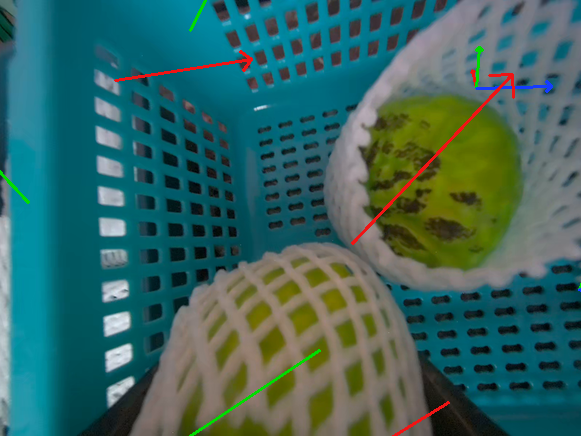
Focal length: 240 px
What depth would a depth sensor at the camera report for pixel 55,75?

Maybe 77 mm.

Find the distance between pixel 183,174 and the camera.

I'd say 118 mm.

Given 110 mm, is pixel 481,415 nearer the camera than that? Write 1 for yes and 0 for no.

1

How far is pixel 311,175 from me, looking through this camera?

Roughly 160 mm from the viewpoint.

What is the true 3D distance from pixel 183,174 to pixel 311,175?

Straight line: 78 mm.

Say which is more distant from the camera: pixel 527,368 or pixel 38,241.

Looks like pixel 527,368.

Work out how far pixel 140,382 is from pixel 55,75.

94 mm

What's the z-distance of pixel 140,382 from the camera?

Its depth is about 73 mm.

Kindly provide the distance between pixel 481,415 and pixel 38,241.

About 128 mm, straight-line.

